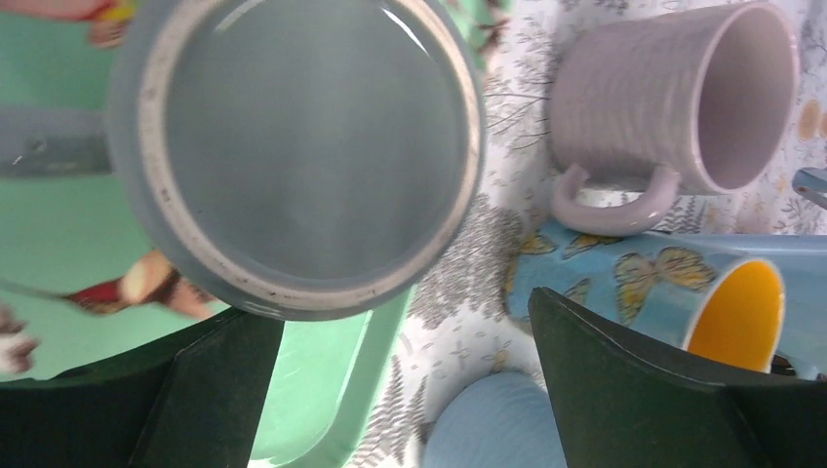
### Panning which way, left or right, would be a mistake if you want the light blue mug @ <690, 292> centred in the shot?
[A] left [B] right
[A]

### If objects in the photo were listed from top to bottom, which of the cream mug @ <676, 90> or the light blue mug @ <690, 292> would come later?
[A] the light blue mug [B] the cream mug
[A]

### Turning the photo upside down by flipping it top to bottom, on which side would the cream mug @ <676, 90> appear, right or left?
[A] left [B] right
[B]

